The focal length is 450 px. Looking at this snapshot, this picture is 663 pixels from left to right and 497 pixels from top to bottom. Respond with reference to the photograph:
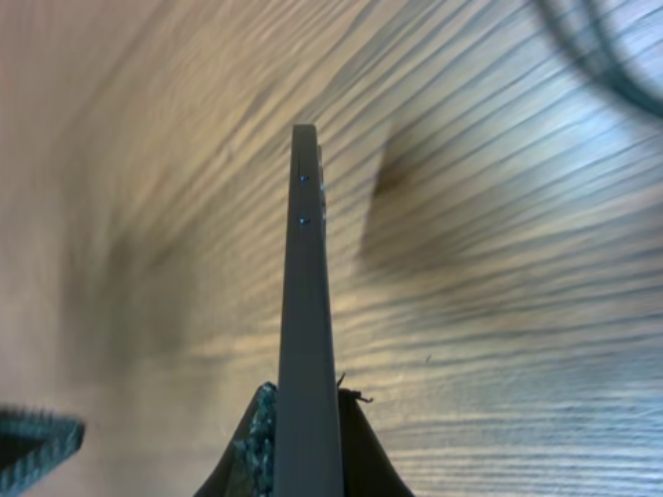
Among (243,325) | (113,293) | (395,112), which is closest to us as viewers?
(395,112)

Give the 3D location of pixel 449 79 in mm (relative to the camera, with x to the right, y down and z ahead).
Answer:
(50, -71, 189)

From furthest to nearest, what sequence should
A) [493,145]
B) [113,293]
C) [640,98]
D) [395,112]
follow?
[113,293]
[395,112]
[493,145]
[640,98]

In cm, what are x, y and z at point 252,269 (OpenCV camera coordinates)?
(-4.8, 1.3, 27.2)

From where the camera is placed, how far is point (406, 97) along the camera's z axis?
20.1cm

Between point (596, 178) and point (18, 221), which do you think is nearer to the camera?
point (596, 178)

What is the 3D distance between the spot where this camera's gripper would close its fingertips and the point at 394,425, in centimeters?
15.2

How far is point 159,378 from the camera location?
0.348 m

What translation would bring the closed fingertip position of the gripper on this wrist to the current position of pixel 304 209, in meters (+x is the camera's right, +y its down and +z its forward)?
(-0.004, -0.044, 0.016)

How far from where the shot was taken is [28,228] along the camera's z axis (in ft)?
1.450

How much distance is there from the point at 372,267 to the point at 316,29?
0.397ft

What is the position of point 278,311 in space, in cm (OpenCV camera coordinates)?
(-3.2, 3.7, 26.5)

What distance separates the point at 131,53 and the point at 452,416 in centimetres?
30.5

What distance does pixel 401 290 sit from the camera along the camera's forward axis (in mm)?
217

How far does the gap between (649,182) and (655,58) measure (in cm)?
4.1

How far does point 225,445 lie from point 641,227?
28.1cm

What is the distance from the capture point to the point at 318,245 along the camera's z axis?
0.099 m

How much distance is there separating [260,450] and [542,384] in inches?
6.28

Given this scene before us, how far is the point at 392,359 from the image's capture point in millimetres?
226

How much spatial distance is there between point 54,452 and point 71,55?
0.976 ft

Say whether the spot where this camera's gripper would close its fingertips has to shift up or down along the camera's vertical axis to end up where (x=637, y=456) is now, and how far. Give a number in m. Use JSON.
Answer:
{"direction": "down", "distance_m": 0.045}

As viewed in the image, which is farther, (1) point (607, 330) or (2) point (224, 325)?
(2) point (224, 325)

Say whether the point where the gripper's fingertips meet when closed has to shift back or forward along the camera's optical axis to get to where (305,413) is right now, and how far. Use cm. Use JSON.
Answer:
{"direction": "back", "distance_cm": 2.6}

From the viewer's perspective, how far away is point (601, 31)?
0.158 metres

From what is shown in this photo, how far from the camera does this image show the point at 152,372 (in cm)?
35.3

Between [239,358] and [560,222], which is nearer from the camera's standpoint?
[560,222]

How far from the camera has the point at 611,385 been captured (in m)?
0.174
